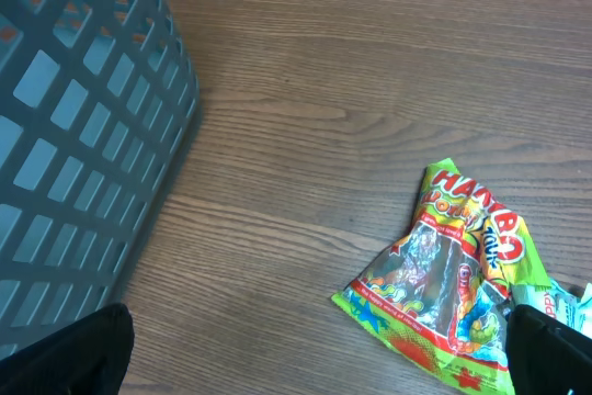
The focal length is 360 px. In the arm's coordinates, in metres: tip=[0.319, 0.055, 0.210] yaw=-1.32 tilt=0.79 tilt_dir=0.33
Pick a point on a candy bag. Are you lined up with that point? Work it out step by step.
Candy bag: pixel (427, 297)
Spot straight below the gripper: (334, 323)
Error right in the picture ≈ 0.070 m
Error up in the picture ≈ 0.019 m
Picture right, in the arm's axes = (cos(yaw), sin(yaw)) = (cos(-1.32), sin(-1.32)) = (0.248, -0.969)
Picture up, in the arm's axes = (-sin(yaw), cos(yaw)) = (0.969, 0.248)
Move = error right × picture right + error up × picture up = 0.070 × (0.248, -0.969) + 0.019 × (0.969, 0.248) = (0.036, -0.063) m
New position = tip + move = (0.319, 0.055) + (0.036, -0.063) = (0.355, -0.008) m
Length of the move = √(0.036² + (-0.063)²) = 0.073 m
Lined up (within 0.02 m)? 0.073 ≥ 0.02, so no
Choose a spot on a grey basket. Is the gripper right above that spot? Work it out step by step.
Grey basket: pixel (80, 88)
Spot straight below the gripper: (334, 323)
Error right in the picture ≈ -0.137 m
Error up in the picture ≈ 0.123 m
Picture right, in the arm's axes = (cos(yaw), sin(yaw)) = (cos(-1.32), sin(-1.32)) = (0.248, -0.969)
Picture up, in the arm's axes = (-sin(yaw), cos(yaw)) = (0.969, 0.248)
Move = error right × picture right + error up × picture up = -0.137 × (0.248, -0.969) + 0.123 × (0.969, 0.248) = (0.085, 0.163) m
New position = tip + move = (0.319, 0.055) + (0.085, 0.163) = (0.404, 0.218) m
Length of the move = √(0.085² + 0.163²) = 0.184 m
Lined up (within 0.02 m)? 0.184 ≥ 0.02, so no
